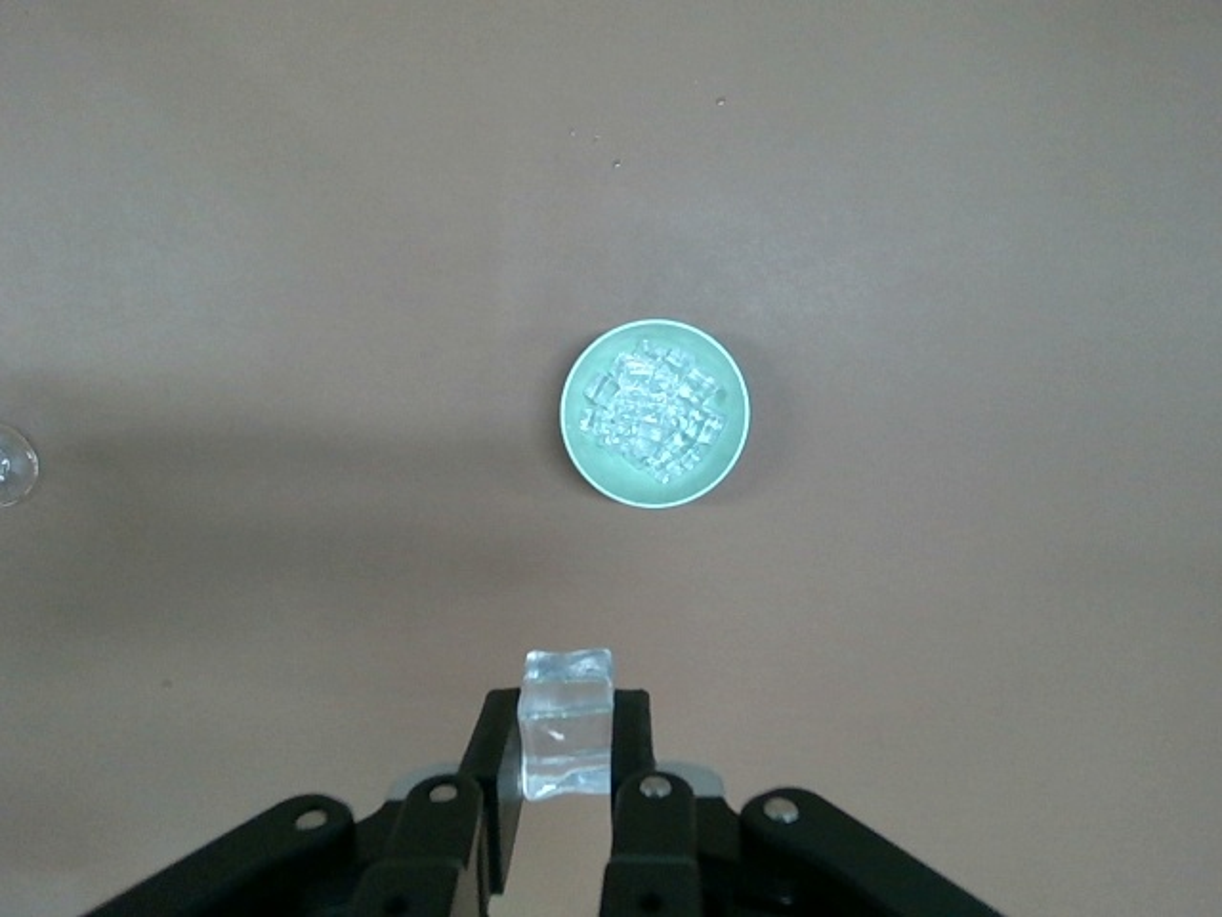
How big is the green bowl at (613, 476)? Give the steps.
Physical span ≈ 13.7 cm
Endpoints: (560, 413), (749, 413)
Span in pixels = 749 - 560 = 189 px
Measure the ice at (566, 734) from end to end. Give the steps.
Physical span ≈ 2.7 cm
Endpoints: (566, 652), (566, 791)
Span in pixels = 791 - 652 = 139 px
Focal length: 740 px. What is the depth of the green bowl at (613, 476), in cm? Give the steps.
Depth = focal length · physical span / span in pixels = 740 · 13.7 / 189 = 53.6 cm
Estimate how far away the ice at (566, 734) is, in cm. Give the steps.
Depth = focal length · physical span / span in pixels = 740 · 2.7 / 139 = 14.4 cm
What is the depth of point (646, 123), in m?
0.544
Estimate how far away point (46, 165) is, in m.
0.549
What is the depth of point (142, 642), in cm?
60.9
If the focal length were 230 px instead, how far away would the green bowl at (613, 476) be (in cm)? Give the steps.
Depth = focal length · physical span / span in pixels = 230 · 13.7 / 189 = 16.7 cm
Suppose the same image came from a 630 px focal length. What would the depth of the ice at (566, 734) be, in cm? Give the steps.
Depth = focal length · physical span / span in pixels = 630 · 2.7 / 139 = 12.2 cm
